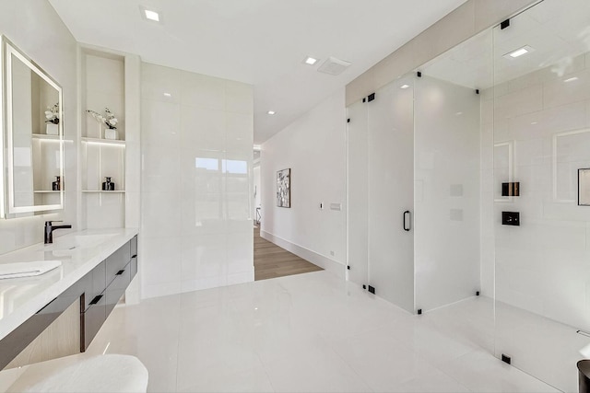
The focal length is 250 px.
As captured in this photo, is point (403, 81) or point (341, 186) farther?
point (341, 186)

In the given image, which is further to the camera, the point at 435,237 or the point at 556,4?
the point at 435,237

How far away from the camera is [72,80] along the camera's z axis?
2.60m

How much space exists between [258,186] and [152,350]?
1023 cm

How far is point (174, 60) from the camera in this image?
307 cm

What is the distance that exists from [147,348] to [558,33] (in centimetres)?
418

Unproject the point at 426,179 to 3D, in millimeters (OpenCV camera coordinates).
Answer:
(1486, -198, 2785)

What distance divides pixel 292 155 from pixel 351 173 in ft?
7.06

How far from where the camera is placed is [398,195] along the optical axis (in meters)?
2.93

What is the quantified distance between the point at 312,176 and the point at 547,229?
3.38 m

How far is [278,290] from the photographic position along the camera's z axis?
341 cm

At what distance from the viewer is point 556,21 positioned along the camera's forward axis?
73.3 inches

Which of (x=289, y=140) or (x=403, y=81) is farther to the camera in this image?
(x=289, y=140)

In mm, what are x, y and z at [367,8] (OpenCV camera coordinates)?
(655, -1702, 2229)

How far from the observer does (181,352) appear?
2059 mm

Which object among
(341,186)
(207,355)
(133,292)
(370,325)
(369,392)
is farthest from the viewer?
(341,186)

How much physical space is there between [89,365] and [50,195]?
187 cm

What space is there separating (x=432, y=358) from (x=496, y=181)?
1.69 meters

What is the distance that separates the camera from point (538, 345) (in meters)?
1.96

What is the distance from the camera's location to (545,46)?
2023mm

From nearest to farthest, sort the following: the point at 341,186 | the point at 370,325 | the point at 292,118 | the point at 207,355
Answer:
the point at 207,355 < the point at 370,325 < the point at 341,186 < the point at 292,118

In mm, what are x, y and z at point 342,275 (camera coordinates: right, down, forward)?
(757, 1264, 3928)

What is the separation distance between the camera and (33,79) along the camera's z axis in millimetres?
1889
